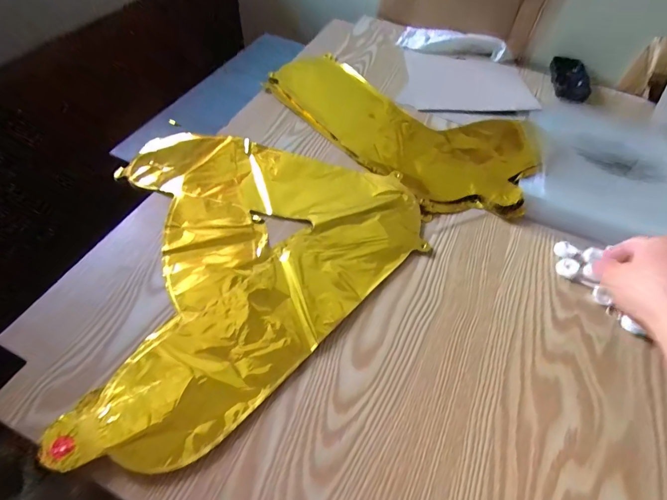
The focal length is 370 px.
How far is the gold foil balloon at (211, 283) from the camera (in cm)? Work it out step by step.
Edges: (39, 460), (414, 198)
Physical size ≈ 48.7 cm
Size in the image = sqrt((414 - 39)^2 + (460 - 198)^2) = 457 px
Distance = focal length * physical size / size in the image = 370 * 48.7 / 457 = 39.4 cm
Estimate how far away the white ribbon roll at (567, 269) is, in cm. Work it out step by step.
Edges: (555, 267), (580, 267)
Physical size ≈ 2.8 cm
Size in the image = 580 - 555 = 25 px
Distance = focal length * physical size / size in the image = 370 * 2.8 / 25 = 41.4 cm
